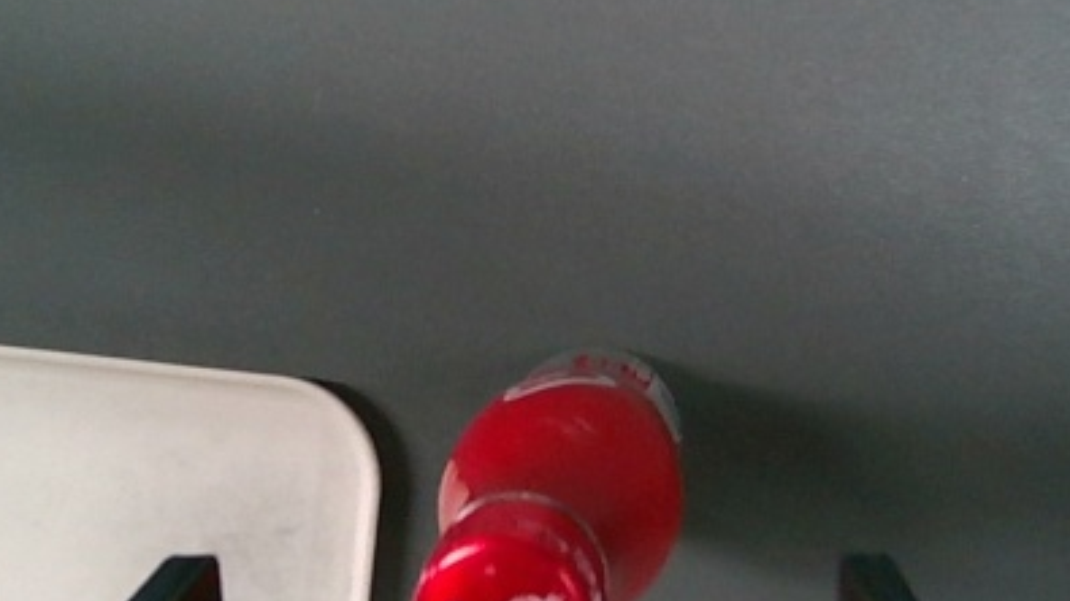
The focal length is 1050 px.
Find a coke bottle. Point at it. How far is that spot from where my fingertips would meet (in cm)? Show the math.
Where the fingertips would meet: at (518, 576), depth ≈ 15.5 cm
Coke bottle: at (548, 529), depth ≈ 17.2 cm
Forward = object depth − fingertip depth = 17.2 − 15.5 = 1.7 cm
Right of the fingertips ≈ 0.4 cm
Down from the fingertips ≈ -0.2 cm
Total distance = √(forward² + right² + down²) = √(1.7² + 0.4² + (-0.2)²) = 1.8 cm
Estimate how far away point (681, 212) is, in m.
0.33
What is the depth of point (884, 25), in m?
0.33
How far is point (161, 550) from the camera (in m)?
0.33
